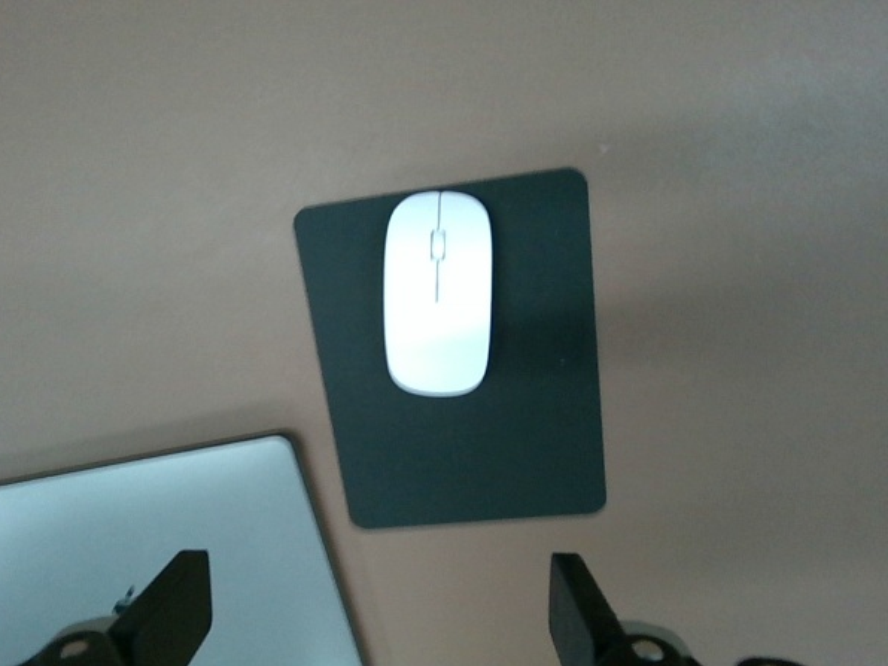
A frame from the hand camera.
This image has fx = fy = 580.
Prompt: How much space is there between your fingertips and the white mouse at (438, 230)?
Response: 19.7 cm.

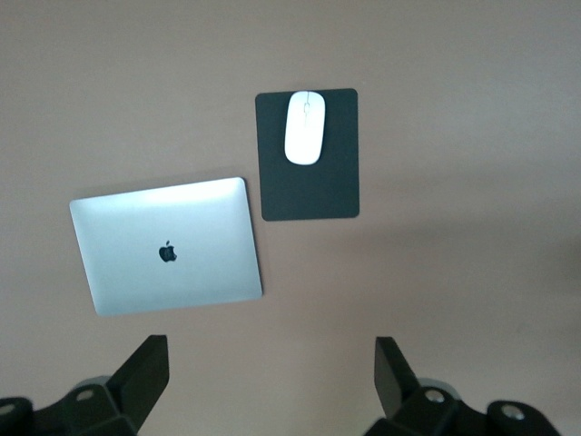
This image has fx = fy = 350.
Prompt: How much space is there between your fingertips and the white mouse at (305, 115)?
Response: 44.9 cm.

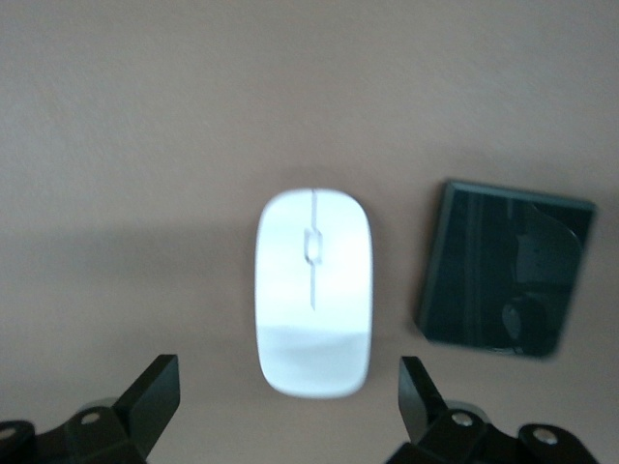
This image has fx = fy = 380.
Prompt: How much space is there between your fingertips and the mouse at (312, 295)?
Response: 4.0 cm.

